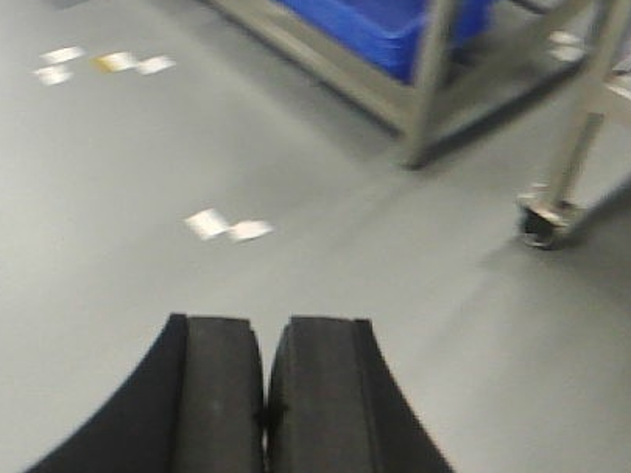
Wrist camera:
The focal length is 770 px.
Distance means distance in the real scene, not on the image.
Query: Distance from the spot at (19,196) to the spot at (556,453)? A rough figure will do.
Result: Approx. 41 in
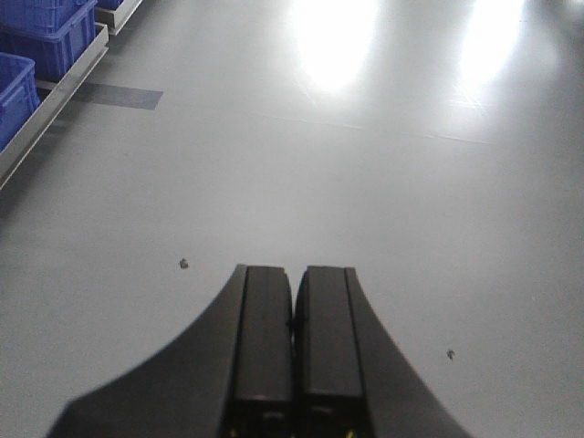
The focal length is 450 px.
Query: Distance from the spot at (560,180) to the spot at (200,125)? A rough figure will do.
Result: Approx. 53 in
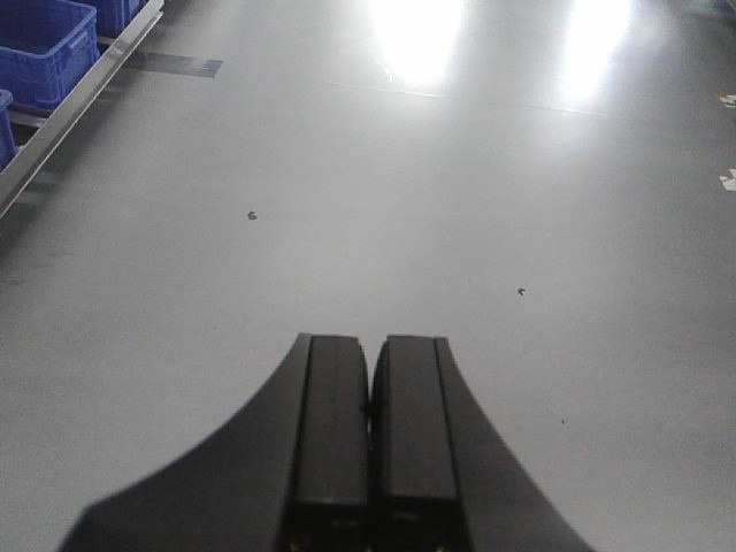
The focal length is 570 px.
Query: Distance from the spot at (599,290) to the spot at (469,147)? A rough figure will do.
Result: Approx. 26 in
